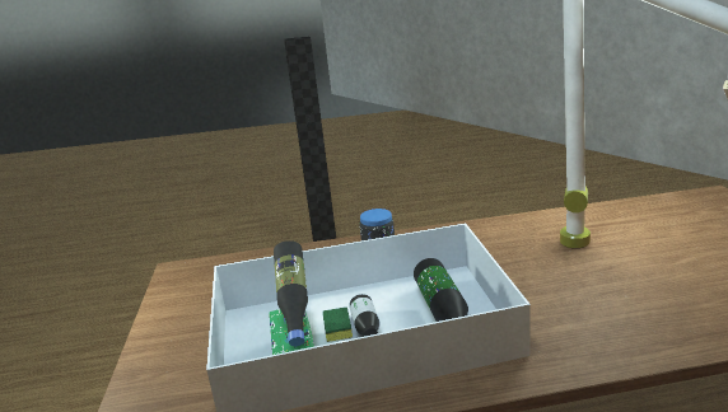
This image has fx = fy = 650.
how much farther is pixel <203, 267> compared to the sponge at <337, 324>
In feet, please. 1.3
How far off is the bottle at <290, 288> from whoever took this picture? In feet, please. 4.3
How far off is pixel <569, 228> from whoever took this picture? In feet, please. 5.5
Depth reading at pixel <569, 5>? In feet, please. 4.8
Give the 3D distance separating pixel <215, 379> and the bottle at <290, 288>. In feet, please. 0.7
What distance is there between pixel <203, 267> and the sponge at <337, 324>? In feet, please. 1.8
